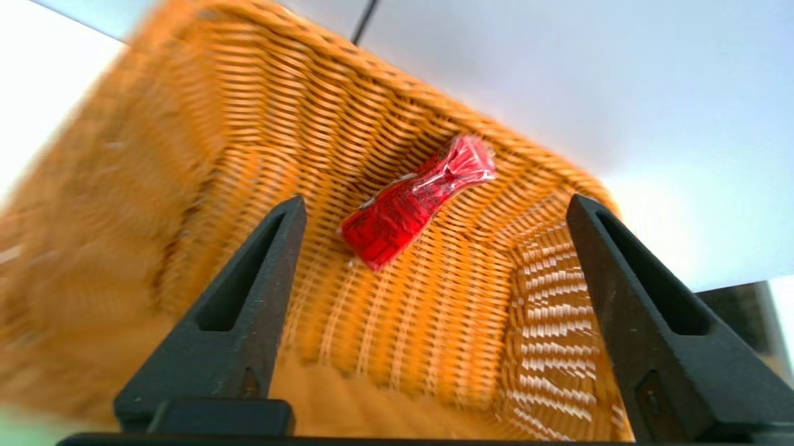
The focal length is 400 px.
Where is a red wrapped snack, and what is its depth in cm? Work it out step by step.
Position in the image: (414, 204)
Endpoints: (354, 251), (487, 143)
Apparent size = sqrt((487 - 354)^2 + (251 - 143)^2) = 171 px
Actual size: about 9.3 cm
Depth = focal length * actual size / apparent size = 400 * 9.3 / 171 = 21.8 cm
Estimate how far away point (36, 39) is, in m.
0.23
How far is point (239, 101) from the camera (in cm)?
23.3
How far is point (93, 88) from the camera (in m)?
0.15
